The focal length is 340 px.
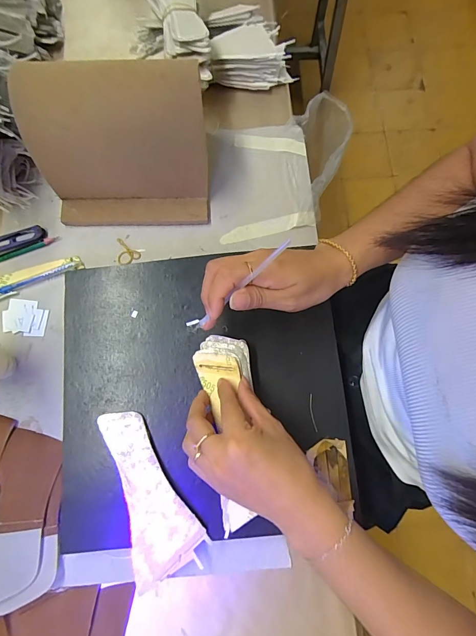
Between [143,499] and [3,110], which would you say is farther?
[3,110]

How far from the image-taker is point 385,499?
41.6cm

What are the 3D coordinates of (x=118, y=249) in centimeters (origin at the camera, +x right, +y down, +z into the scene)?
(-15.0, -8.6, 42.0)

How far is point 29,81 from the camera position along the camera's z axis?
0.315m

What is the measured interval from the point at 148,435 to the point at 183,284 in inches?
6.70

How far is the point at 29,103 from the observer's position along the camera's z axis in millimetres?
322

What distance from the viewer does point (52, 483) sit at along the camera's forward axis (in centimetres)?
35.9

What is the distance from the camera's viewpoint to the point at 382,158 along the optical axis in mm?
1315

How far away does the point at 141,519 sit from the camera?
332 millimetres

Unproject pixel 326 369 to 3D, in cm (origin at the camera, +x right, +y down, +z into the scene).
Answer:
(10.0, 5.8, 38.3)

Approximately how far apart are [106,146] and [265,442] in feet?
1.094

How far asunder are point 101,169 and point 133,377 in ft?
0.769

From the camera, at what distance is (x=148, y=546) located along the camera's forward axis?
0.327m

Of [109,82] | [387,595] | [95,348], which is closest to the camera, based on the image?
[387,595]

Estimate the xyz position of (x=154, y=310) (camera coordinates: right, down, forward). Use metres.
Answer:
(-0.096, -0.009, 0.385)

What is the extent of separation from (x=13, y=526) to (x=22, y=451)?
7.2 centimetres

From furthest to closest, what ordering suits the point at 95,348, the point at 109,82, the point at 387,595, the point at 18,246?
the point at 18,246 → the point at 95,348 → the point at 109,82 → the point at 387,595

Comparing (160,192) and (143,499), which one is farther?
(160,192)

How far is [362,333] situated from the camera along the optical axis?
1.320ft

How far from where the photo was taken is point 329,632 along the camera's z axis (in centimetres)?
34.0

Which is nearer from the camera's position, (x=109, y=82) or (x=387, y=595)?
(x=387, y=595)

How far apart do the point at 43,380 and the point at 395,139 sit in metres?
1.501

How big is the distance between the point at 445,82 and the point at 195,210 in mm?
1574
